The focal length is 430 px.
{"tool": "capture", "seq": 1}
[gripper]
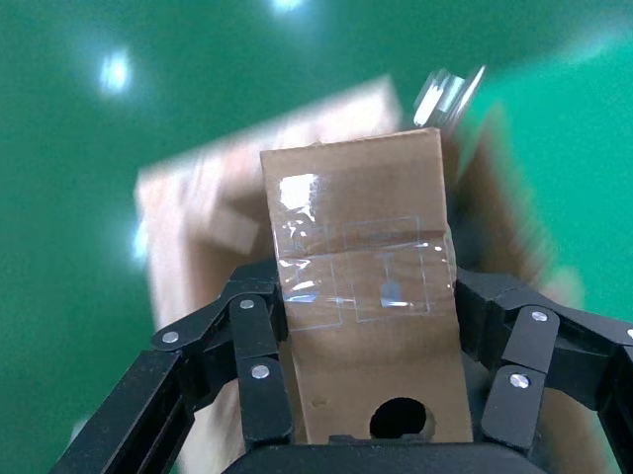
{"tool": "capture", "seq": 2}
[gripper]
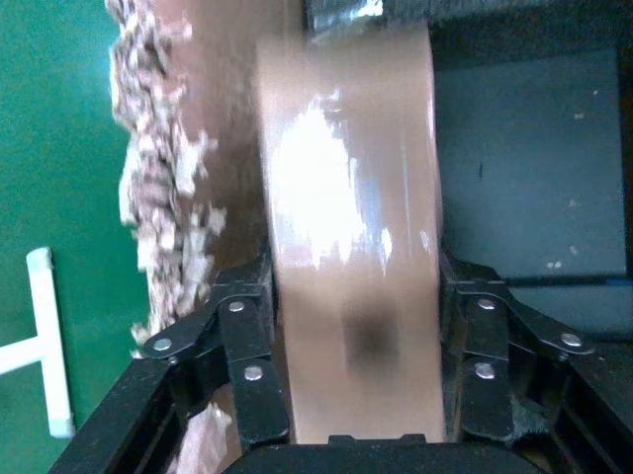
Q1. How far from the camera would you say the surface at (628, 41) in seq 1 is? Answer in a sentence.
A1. The surface at (628, 41) in seq 1 appears at a camera distance of 49.1 cm.

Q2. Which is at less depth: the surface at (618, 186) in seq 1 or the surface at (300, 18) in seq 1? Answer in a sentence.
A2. Out of the surface at (618, 186) in seq 1 and the surface at (300, 18) in seq 1, closest to the camera is the surface at (618, 186) in seq 1.

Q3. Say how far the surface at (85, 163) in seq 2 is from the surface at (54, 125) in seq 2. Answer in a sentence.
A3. The surface at (85, 163) in seq 2 and the surface at (54, 125) in seq 2 are 3.7 cm apart.

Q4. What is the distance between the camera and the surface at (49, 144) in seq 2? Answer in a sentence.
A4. The surface at (49, 144) in seq 2 is at a depth of 32.2 cm.

